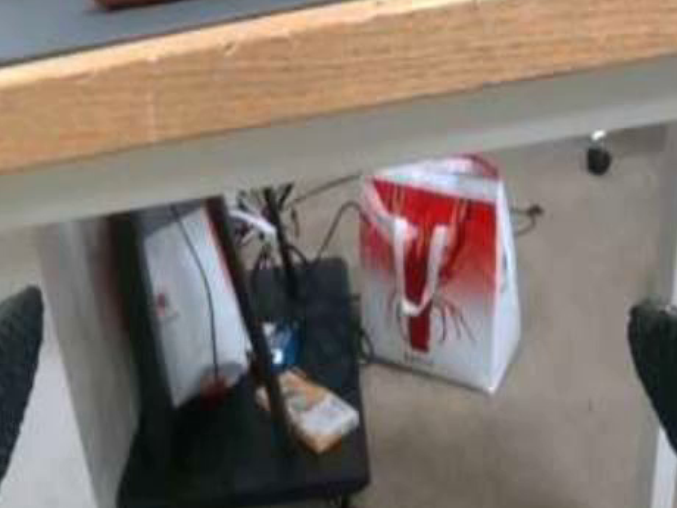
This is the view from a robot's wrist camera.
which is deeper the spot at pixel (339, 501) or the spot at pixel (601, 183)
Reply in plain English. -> In terms of distance to the camera, between the spot at pixel (339, 501) and the spot at pixel (601, 183) the larger belongs to the spot at pixel (601, 183).
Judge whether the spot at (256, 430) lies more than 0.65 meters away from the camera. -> Yes
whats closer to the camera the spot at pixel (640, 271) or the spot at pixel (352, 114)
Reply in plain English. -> Looking at the spot at pixel (640, 271) and the spot at pixel (352, 114), the camera sits closer to the spot at pixel (352, 114).
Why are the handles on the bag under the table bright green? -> The bag's handles are white, not green.
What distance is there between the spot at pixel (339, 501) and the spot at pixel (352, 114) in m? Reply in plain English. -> Going straight from the spot at pixel (339, 501) to the spot at pixel (352, 114) covers 1.07 meters.
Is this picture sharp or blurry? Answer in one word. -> Blurry
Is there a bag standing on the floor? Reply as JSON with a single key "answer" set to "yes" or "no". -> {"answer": "yes"}
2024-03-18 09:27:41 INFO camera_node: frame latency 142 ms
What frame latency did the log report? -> 142 ms
